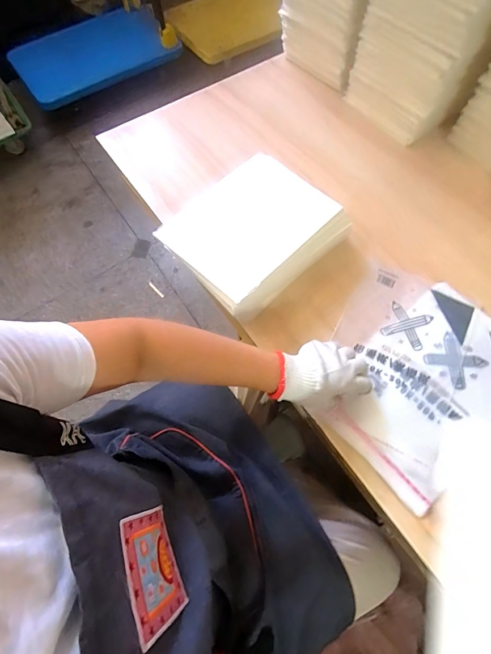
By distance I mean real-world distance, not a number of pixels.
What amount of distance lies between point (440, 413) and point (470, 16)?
1.939 ft

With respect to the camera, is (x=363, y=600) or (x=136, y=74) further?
(x=136, y=74)

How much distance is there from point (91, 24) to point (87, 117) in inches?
24.81

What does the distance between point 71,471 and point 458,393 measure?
20.94 inches

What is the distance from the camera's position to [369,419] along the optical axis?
511 mm

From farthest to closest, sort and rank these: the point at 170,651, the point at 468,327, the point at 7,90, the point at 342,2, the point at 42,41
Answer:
1. the point at 42,41
2. the point at 7,90
3. the point at 342,2
4. the point at 468,327
5. the point at 170,651

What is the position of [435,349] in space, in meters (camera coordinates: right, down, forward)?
(0.306, 0.036, 0.554)

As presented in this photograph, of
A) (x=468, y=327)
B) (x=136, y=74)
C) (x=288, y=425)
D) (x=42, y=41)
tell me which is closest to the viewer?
(x=468, y=327)

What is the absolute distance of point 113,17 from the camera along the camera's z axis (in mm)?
2084

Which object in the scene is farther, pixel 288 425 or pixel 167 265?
pixel 167 265

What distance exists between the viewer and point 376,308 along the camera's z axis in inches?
23.09

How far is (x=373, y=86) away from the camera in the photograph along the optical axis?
2.321 ft

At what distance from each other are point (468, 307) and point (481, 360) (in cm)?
9.3

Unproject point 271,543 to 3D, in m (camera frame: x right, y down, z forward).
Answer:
(0.038, 0.323, 0.511)

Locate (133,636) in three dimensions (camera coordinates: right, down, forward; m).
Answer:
(-0.073, 0.202, 0.224)

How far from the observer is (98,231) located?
5.525ft

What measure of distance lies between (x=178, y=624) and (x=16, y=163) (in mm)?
2131

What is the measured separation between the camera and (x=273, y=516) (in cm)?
54.3

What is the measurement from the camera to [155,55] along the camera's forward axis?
197.8 centimetres

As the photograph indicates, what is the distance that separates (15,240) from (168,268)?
0.777 meters

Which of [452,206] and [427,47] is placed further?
[452,206]

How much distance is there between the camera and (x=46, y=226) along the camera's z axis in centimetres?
172.4

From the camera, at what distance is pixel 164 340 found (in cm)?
39.3
